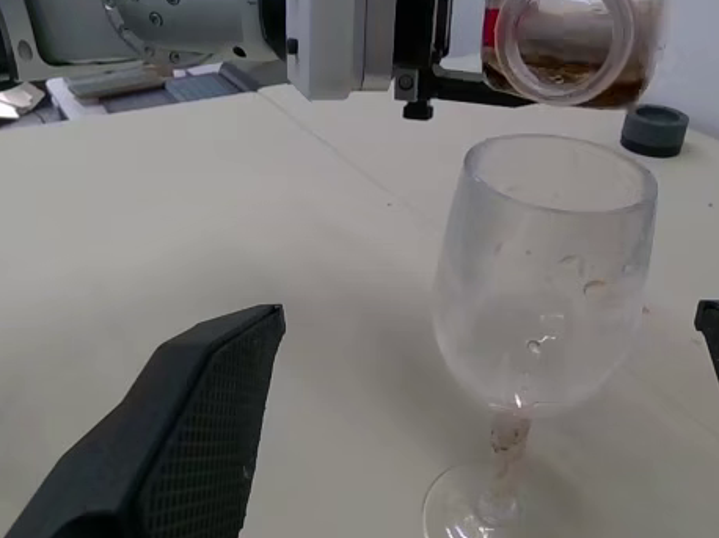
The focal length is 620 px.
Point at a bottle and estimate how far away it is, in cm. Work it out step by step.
Pixel: (572, 25)
Opposite edges: (483, 25), (660, 38)
Span in pixels = sqrt((660 - 483)^2 + (38 - 25)^2) = 177 px
True span: about 5.6 cm
Depth = focal length * true span / span in pixels = 620 * 5.6 / 177 = 19.6 cm
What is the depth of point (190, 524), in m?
0.067
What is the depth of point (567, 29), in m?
0.194
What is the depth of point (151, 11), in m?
0.250
